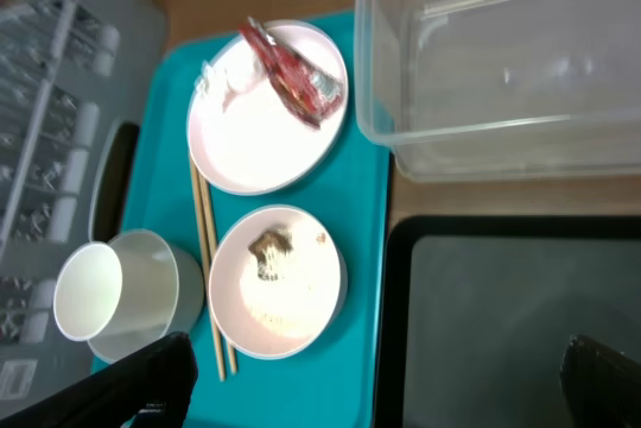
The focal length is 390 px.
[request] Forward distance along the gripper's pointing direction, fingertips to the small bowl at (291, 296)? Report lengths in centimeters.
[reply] 20.2 centimeters
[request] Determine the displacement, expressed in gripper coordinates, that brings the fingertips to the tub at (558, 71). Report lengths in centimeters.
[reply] right: 14.8 centimeters, up: 4.5 centimeters, forward: 26.5 centimeters
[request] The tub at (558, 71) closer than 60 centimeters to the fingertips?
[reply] yes
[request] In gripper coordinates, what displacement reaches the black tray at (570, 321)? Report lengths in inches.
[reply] right: 5.4 inches, down: 4.4 inches, forward: 5.7 inches
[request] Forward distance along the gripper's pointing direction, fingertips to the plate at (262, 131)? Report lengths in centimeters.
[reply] 32.4 centimeters
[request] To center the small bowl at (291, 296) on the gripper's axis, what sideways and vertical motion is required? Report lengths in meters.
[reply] left: 0.075 meters, down: 0.135 meters
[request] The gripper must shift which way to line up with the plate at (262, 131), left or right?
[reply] left
